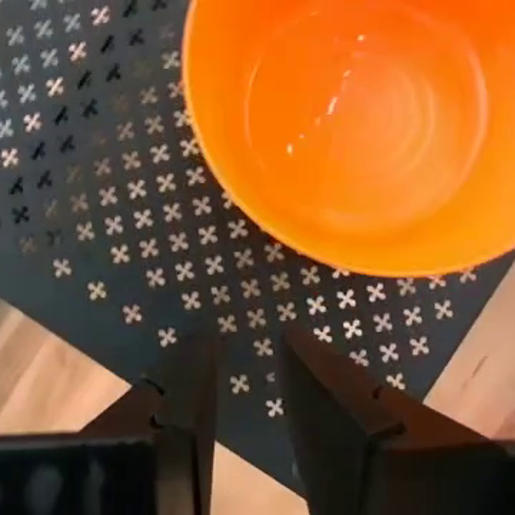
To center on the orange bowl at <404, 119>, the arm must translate right.
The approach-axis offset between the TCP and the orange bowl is 7.7 centimeters.
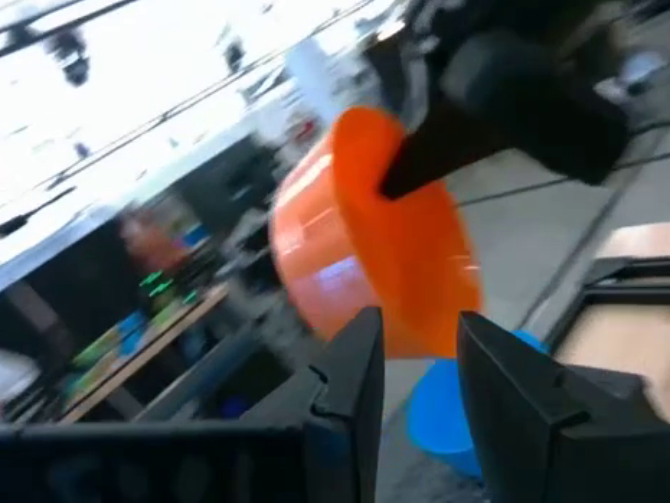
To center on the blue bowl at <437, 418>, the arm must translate right.
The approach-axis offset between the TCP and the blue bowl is 20.6 centimeters.
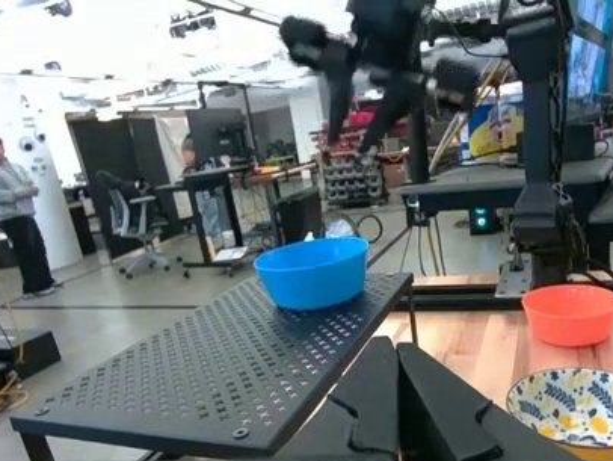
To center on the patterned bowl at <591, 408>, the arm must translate right.
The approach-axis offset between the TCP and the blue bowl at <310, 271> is 32.1 centimeters.
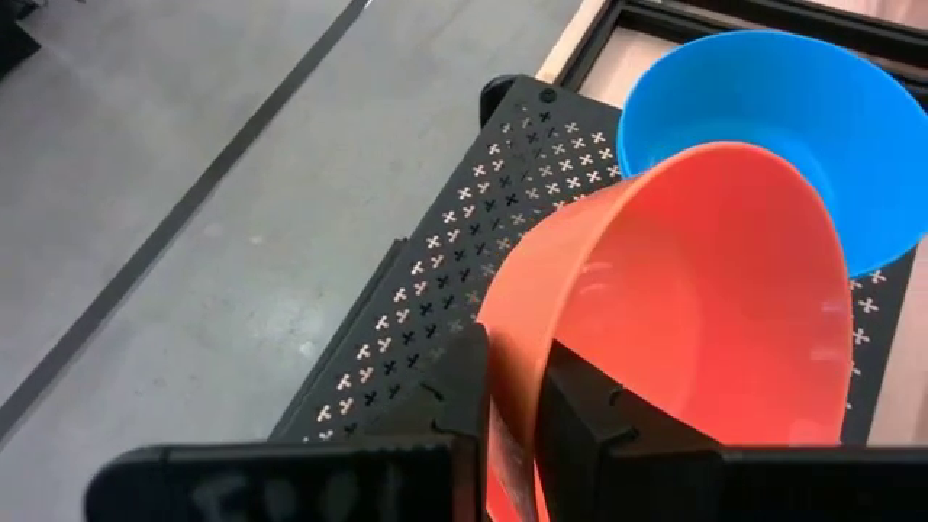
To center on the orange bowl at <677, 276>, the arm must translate right.
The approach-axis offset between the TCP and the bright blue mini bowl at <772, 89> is 13.7 centimeters.
